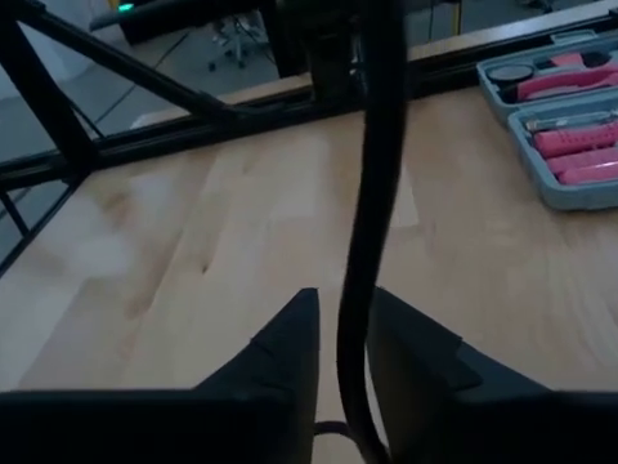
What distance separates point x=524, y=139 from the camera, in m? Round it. 0.33 m
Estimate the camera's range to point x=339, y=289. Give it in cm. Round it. 29 cm
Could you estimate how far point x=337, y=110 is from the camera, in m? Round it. 0.50 m
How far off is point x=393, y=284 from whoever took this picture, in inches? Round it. 11 in
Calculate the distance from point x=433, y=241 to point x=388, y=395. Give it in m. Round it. 0.23 m
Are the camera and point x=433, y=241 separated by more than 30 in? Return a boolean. False
